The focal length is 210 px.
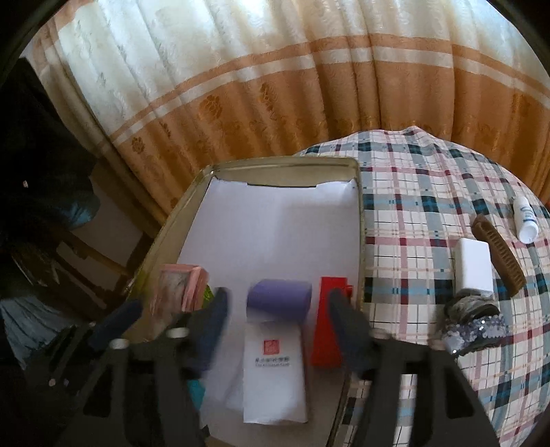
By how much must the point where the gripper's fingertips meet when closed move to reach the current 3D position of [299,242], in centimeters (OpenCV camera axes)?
(2.1, -3.1, 7.7)

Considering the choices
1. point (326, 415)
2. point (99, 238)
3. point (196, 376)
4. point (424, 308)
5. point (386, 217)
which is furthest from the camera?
point (99, 238)

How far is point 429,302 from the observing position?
143mm

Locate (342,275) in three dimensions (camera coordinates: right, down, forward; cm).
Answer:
(5.5, 3.3, 17.2)

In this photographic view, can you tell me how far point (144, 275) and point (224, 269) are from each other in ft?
0.273

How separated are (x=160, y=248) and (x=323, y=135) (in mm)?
460

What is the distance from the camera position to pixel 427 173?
0.218 metres

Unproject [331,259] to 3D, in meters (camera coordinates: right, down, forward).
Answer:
(0.048, 0.021, 0.184)

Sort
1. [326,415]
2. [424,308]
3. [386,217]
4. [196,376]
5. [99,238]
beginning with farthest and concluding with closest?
[99,238] > [386,217] > [424,308] > [326,415] > [196,376]

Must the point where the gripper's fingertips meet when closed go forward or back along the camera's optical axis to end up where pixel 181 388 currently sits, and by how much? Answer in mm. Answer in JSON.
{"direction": "back", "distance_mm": 80}

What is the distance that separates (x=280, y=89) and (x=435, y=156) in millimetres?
399

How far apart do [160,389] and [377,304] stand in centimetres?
16.7

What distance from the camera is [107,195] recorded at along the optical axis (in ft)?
3.039

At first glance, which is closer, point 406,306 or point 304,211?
point 406,306

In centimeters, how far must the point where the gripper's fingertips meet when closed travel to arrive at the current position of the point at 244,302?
6.4

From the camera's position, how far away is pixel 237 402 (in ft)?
0.415

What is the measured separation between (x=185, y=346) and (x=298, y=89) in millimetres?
535

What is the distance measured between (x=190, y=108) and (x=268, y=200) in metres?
0.458

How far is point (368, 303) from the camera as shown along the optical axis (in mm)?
163

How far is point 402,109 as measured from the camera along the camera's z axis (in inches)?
13.80

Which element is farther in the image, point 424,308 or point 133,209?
point 133,209

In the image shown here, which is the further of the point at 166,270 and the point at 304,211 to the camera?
the point at 304,211

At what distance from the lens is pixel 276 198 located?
0.248 meters

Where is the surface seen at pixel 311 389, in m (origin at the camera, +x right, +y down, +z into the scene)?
(0.025, 0.112, 0.124)

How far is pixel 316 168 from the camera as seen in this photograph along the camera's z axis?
0.231 meters

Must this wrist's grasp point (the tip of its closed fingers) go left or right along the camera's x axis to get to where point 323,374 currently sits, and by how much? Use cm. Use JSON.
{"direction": "right", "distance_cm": 3.3}

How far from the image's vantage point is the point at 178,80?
408mm
